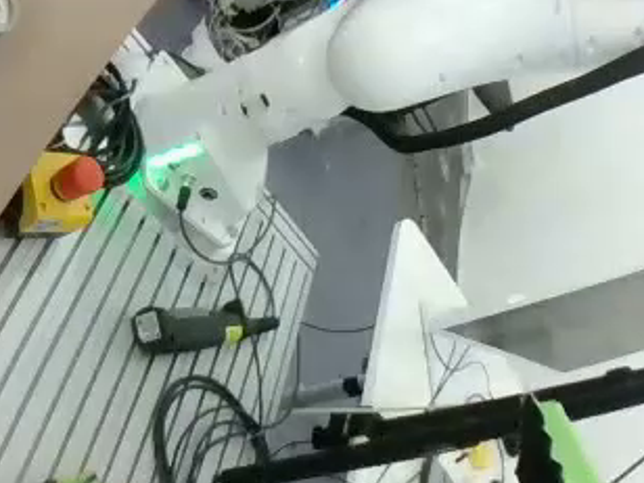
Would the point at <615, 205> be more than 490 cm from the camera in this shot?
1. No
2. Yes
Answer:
1. No
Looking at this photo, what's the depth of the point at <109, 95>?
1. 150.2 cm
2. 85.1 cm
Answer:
2. 85.1 cm
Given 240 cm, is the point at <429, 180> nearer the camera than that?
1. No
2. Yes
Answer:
1. No
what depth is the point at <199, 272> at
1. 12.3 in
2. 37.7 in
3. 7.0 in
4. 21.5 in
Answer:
2. 37.7 in
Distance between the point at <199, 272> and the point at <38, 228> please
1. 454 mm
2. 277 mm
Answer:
2. 277 mm
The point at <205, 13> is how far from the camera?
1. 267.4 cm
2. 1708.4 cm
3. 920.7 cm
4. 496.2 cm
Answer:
1. 267.4 cm
